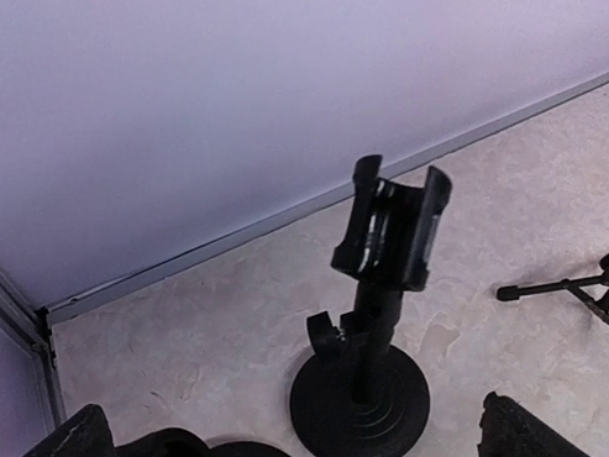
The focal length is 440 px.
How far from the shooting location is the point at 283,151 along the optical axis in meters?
0.443

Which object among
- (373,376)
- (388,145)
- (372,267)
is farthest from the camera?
(388,145)

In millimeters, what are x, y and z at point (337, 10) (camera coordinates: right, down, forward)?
(31, -197, 361)

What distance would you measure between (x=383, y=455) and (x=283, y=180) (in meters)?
0.295

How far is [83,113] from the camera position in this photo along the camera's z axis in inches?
12.27

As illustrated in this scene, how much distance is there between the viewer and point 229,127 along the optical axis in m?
0.392

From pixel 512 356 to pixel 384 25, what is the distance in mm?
335

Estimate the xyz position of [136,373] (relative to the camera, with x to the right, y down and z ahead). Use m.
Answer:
(-0.151, 0.132, 0.361)

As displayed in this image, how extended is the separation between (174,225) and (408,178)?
27.3 centimetres

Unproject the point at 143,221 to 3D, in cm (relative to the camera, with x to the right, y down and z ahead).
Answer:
(-15.9, -0.6, 41.5)

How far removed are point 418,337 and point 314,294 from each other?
0.105m

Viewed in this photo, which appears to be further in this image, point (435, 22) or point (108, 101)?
point (435, 22)

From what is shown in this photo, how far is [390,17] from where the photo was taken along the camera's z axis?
0.393m

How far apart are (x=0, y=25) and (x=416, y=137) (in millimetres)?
467

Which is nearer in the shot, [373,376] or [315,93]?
[373,376]

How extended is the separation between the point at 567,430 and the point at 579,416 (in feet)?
0.060

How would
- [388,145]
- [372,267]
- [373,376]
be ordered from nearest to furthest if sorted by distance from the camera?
1. [372,267]
2. [373,376]
3. [388,145]

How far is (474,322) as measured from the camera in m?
0.376

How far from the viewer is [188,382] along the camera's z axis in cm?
35.5

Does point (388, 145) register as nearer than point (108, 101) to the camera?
No

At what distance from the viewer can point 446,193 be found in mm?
161

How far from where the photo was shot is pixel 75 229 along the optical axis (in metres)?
0.379

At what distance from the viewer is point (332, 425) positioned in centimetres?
31.2
